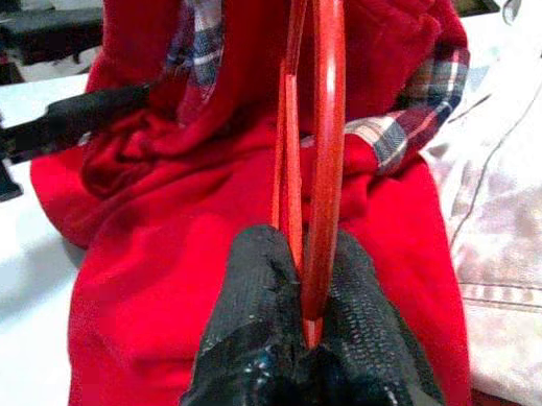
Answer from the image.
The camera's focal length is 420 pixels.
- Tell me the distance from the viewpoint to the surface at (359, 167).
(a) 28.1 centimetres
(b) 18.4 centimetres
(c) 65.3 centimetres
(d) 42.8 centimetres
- b
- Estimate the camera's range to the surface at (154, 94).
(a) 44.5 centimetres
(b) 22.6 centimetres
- b
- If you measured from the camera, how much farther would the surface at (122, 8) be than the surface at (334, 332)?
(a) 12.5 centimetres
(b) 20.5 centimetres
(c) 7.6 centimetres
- a
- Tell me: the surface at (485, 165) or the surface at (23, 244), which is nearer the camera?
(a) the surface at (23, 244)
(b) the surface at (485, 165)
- b
